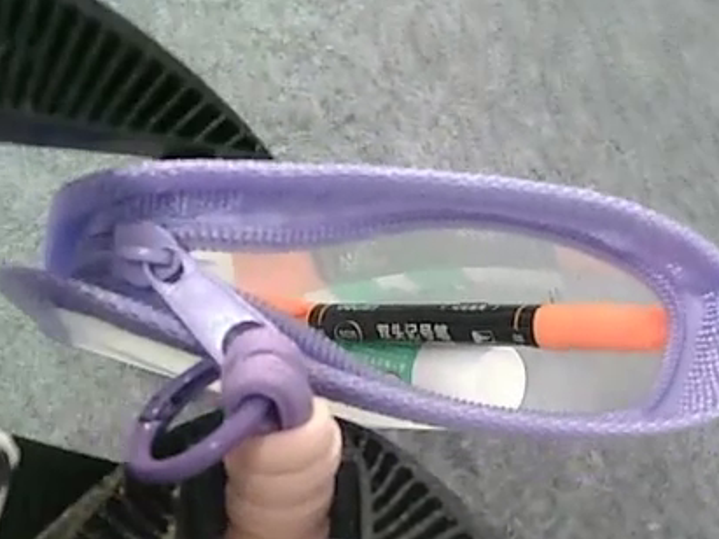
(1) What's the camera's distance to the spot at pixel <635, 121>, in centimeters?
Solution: Roughly 41.8 centimetres
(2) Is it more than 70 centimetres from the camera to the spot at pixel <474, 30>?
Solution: No
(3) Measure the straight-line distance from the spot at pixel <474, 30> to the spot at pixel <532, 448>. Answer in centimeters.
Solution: Roughly 21.5 centimetres
